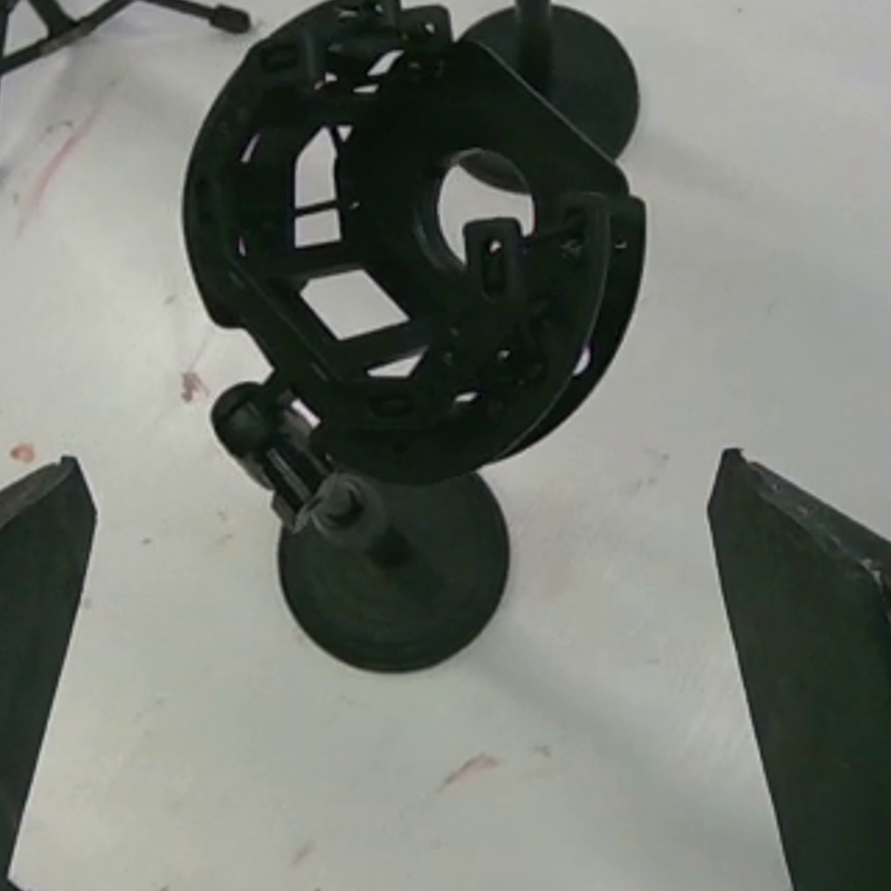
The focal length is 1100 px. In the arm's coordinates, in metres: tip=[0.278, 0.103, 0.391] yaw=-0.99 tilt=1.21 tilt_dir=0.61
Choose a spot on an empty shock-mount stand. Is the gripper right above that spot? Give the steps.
Empty shock-mount stand: at (413, 268)
Going straight down, the gripper lands at: (502, 657)
Gap right in the picture ~ -0.010 m
Gap up in the picture ~ 0.078 m
Picture right, in the arm's axes = (cos(yaw), sin(yaw)) = (cos(-0.99), sin(-0.99)) = (0.549, -0.836)
Picture up, in the arm's axes = (-sin(yaw), cos(yaw)) = (0.836, 0.549)
Move = gap right * picture right + gap up * picture up = -0.010 * (0.549, -0.836) + 0.078 * (0.836, 0.549) = (0.060, 0.051) m
New position = tip + move = (0.278, 0.103) + (0.060, 0.051) = (0.338, 0.154) m
Length of the move = sqrt(0.060**2 + 0.051**2) = 0.079 m
Lined up (within 0.02 m)? 0.079 >= 0.02, so no
